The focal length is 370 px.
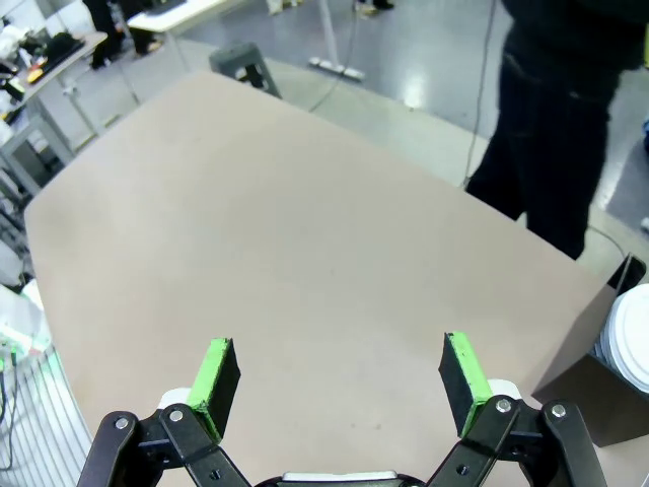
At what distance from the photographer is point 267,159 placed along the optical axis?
0.60m

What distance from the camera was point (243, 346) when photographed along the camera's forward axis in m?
0.42

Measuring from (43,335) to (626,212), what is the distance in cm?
222.0

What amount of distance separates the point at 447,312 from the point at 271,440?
0.24 metres

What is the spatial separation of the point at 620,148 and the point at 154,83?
356.9 cm

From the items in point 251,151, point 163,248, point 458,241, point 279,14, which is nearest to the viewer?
point 458,241

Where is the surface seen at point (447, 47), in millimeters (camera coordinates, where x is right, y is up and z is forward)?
(953, 1581, 2449)

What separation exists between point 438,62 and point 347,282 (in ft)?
8.12

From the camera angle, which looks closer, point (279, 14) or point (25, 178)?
point (25, 178)

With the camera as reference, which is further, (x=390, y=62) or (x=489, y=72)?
(x=390, y=62)

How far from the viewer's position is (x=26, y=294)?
73.0cm

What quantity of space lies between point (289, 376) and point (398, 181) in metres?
0.31

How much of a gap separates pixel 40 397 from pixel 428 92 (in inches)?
94.31

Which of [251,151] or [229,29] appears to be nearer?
[251,151]

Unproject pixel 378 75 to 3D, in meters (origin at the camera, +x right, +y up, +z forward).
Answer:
(0.373, 1.209, 2.327)

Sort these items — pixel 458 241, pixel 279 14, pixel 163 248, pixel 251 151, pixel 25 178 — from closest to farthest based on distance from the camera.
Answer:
pixel 458 241 → pixel 163 248 → pixel 251 151 → pixel 25 178 → pixel 279 14

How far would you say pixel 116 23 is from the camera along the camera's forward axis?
11.244 ft

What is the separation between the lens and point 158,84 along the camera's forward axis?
9.252ft

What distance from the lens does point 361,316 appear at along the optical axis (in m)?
0.42

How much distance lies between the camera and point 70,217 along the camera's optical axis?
642 millimetres

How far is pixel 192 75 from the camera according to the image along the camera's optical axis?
85.3 cm

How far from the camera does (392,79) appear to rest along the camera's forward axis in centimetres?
227.0

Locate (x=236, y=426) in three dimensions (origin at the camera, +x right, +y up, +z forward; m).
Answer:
(-0.097, -0.193, 0.370)
